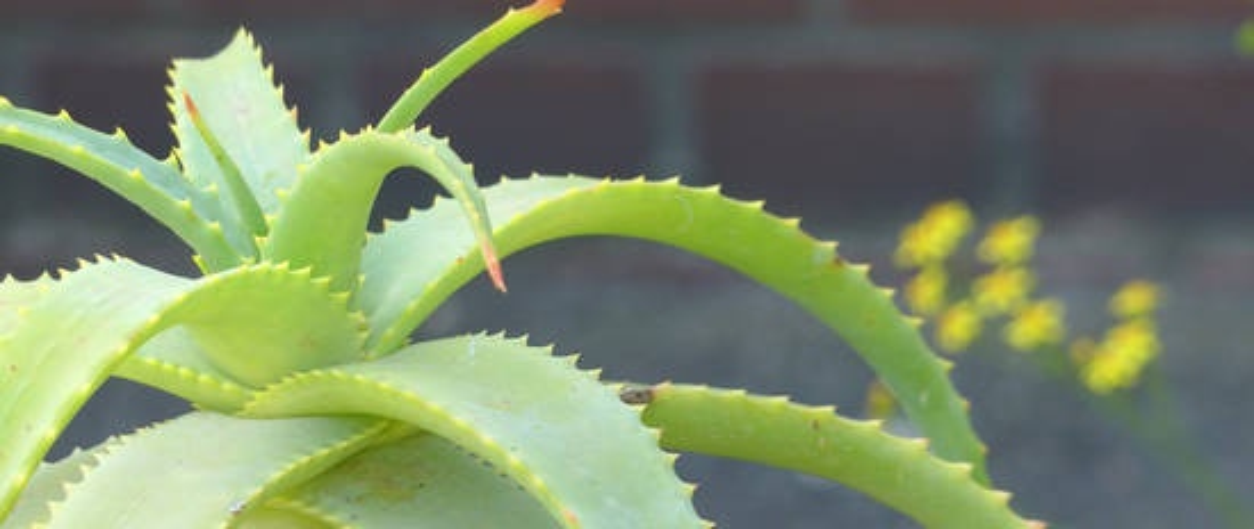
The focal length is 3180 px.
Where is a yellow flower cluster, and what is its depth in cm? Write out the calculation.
Location: (1018, 297)
Edges: (899, 242), (1152, 359)
Apparent size = sqrt((1152 - 899)^2 + (359 - 242)^2) = 279 px
Actual size ≈ 14.8 cm
Depth = focal length * actual size / apparent size = 3180 * 14.8 / 279 = 168.7 cm
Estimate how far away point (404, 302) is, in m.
1.033
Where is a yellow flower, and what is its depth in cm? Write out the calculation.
Location: (933, 235)
Edges: (897, 263), (967, 208)
Apparent size = sqrt((967 - 897)^2 + (263 - 208)^2) = 89 px
Actual size ≈ 4.8 cm
Depth = focal length * actual size / apparent size = 3180 * 4.8 / 89 = 171.5 cm
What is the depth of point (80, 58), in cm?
235.0
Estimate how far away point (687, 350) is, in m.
2.233
